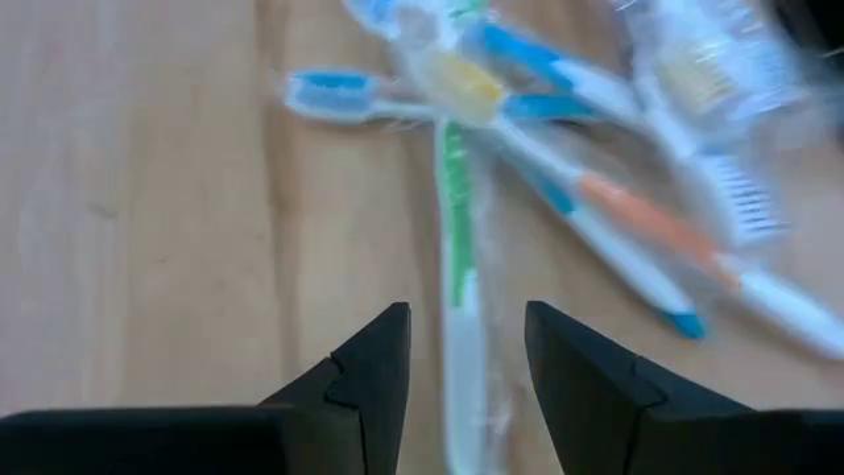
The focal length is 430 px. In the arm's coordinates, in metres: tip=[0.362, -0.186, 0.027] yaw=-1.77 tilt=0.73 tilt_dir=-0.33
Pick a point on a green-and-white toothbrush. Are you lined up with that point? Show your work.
Green-and-white toothbrush: pixel (458, 265)
Going straight down, the gripper lands at: (449, 332)
Offset right in the picture ≈ 0.003 m
Offset up in the picture ≈ 0.021 m
Picture right, in the arm's axes = (cos(yaw), sin(yaw)) = (cos(-1.77), sin(-1.77)) = (-0.198, -0.980)
Picture up, in the arm's axes = (-sin(yaw), cos(yaw)) = (0.980, -0.198)
Move = offset right · picture right + offset up · picture up = 0.003 · (-0.198, -0.980) + 0.021 · (0.980, -0.198) = (0.020, -0.007) m
New position = tip + move = (0.362, -0.186) + (0.020, -0.007) = (0.382, -0.193) m
Length of the move = √(0.020² + (-0.007)²) = 0.021 m
Lined up (within 0.02 m)? 0.021 ≥ 0.02, so no
